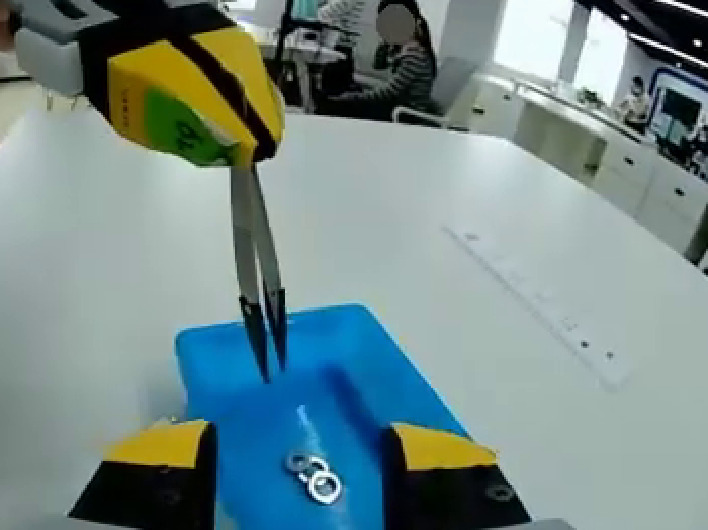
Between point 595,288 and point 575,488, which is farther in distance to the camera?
point 595,288

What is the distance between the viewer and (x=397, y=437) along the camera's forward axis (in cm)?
10.4

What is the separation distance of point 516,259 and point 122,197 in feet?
1.53

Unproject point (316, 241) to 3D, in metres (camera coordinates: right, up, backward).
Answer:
(-0.038, 0.023, -0.430)

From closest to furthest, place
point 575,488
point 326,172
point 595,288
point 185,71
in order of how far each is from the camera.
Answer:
point 185,71 → point 575,488 → point 595,288 → point 326,172

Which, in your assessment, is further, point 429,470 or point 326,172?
point 326,172

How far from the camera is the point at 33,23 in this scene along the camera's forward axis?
9.3 cm

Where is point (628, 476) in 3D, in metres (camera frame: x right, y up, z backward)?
(0.216, -0.165, -0.251)

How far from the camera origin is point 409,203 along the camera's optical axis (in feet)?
1.86

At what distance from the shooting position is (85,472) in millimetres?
174

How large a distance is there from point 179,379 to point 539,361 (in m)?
0.29

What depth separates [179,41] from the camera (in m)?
0.11

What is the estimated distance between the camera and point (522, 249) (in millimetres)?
535

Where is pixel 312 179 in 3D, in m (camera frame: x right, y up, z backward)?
(-0.055, 0.116, -0.566)

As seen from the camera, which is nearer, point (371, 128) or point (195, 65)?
point (195, 65)

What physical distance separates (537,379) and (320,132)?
58.8 cm

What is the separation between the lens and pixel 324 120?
83.9cm

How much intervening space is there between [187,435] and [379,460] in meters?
0.17

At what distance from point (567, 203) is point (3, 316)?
890 millimetres

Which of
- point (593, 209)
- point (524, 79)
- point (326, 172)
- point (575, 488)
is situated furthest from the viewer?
point (524, 79)

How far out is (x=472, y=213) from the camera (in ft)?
1.95

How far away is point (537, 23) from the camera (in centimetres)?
469.1

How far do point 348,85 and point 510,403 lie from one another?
2359mm
